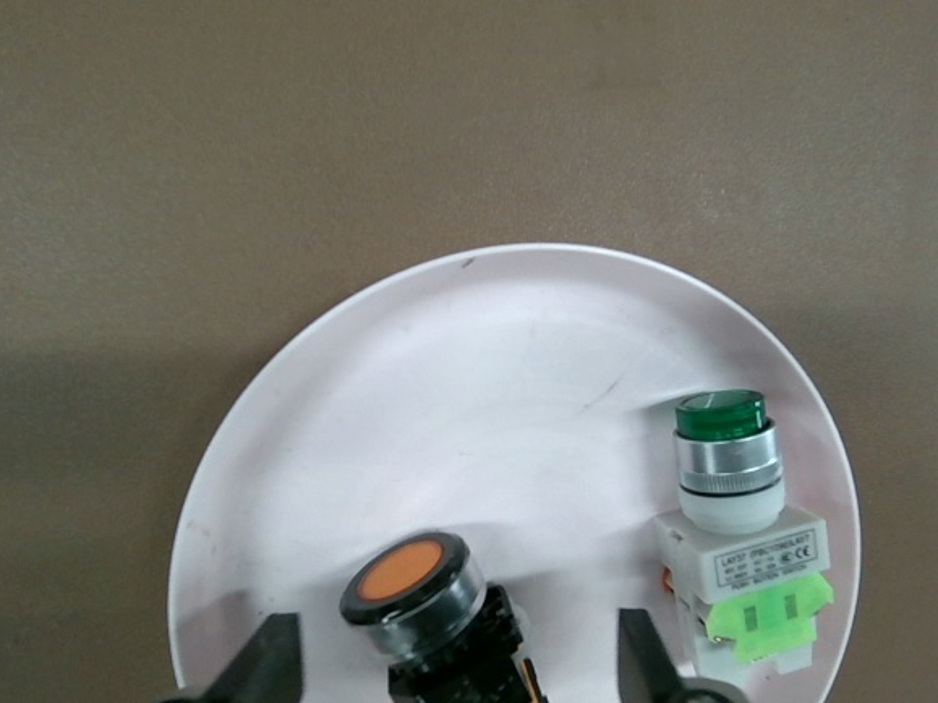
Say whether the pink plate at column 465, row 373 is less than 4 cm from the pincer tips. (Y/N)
N

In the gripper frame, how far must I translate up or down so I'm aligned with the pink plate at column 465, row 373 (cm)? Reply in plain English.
For the arm to point straight at the pink plate at column 465, row 373, its up/down shift in the gripper frame is 6.8 cm up.

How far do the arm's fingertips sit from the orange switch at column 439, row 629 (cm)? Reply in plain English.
The straight-line distance between the gripper tips and the orange switch at column 439, row 629 is 1.9 cm.

